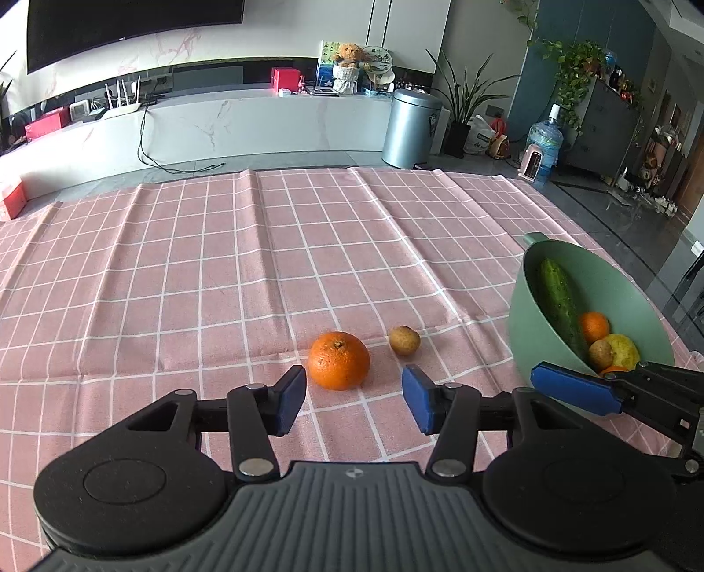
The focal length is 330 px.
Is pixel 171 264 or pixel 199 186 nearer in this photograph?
pixel 171 264

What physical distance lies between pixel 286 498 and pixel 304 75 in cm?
194.6

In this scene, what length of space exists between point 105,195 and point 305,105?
129.2 cm

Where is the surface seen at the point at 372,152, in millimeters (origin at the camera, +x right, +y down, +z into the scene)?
(106, -792, 1709)

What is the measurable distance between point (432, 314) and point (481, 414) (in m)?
0.222

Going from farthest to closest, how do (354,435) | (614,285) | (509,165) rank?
(509,165) > (614,285) > (354,435)

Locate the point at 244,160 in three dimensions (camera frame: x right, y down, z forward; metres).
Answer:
(-0.529, -0.647, 1.441)

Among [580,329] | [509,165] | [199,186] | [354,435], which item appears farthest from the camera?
[509,165]

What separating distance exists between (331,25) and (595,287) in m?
1.798

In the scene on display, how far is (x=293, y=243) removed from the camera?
0.355 meters

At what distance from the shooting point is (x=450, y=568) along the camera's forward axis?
3.5 cm

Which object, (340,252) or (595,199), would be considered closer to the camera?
(340,252)

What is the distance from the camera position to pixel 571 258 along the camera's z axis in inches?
12.01

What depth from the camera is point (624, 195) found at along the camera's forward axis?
2.559 metres

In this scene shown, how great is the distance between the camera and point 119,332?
23.4cm

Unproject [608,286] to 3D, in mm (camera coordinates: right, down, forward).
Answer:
(293, -9, 293)

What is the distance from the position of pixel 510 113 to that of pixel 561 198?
817 mm

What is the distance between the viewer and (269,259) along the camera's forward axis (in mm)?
327

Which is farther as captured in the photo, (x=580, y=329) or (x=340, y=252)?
(x=340, y=252)

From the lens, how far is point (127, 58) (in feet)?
3.376

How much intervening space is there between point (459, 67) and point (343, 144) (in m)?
1.018

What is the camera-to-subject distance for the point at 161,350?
0.232 meters

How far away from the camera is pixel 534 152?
5.890ft
